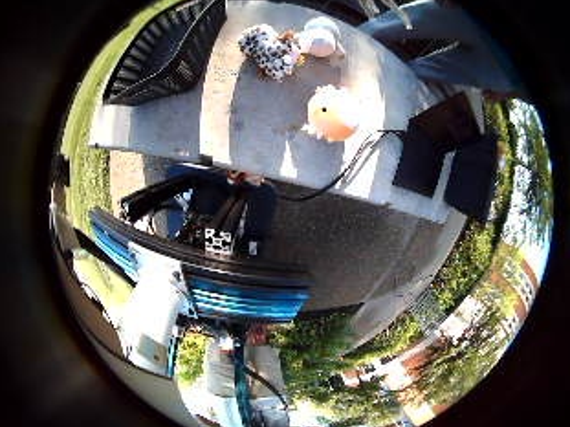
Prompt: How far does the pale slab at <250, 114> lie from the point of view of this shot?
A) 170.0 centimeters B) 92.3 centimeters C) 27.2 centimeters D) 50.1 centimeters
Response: C) 27.2 centimeters

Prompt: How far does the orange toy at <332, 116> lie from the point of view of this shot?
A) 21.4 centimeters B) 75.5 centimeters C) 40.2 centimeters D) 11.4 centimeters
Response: A) 21.4 centimeters

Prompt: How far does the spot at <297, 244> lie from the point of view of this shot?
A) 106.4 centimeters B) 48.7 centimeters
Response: A) 106.4 centimeters

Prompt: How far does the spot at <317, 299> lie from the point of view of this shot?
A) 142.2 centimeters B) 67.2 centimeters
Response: A) 142.2 centimeters

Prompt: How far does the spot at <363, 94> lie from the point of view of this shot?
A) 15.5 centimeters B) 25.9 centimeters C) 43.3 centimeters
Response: B) 25.9 centimeters

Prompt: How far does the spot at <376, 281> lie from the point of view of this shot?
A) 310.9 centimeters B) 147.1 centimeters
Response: B) 147.1 centimeters

